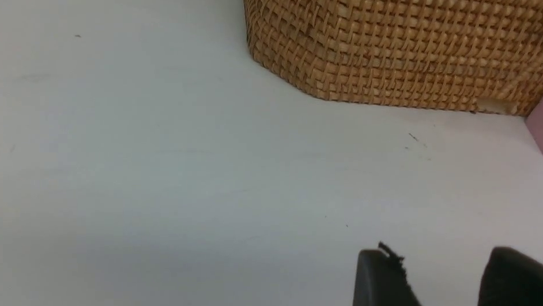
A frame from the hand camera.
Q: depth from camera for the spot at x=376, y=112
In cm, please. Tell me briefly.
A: The spot at x=376, y=112 sits about 34.3 cm away.
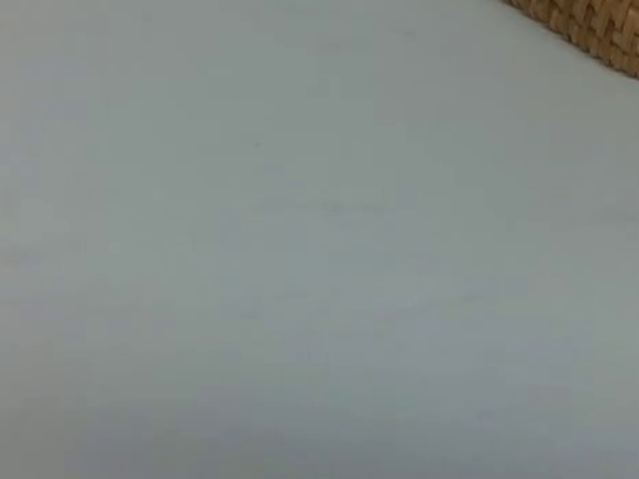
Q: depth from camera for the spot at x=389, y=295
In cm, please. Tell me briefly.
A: The spot at x=389, y=295 sits about 26.7 cm away.
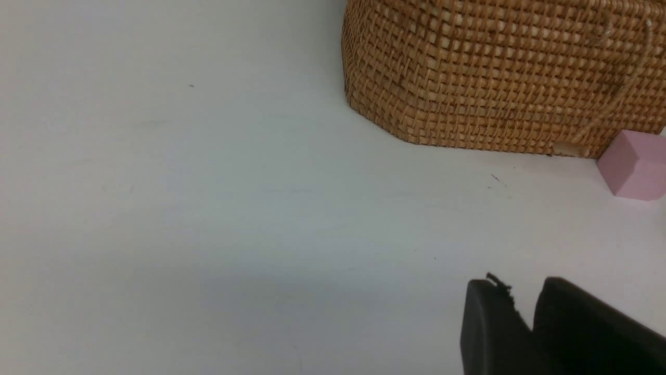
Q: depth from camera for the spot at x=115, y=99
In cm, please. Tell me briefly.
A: The spot at x=115, y=99 sits about 31.1 cm away.
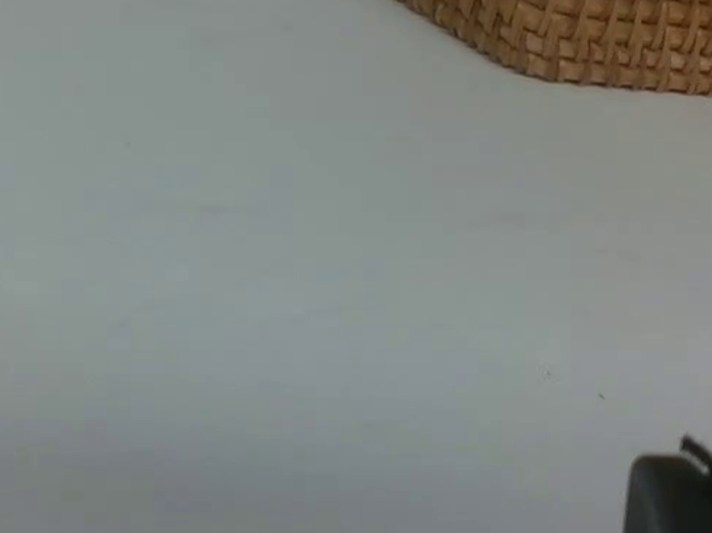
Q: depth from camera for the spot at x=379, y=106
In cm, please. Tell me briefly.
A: The spot at x=379, y=106 sits about 31.7 cm away.
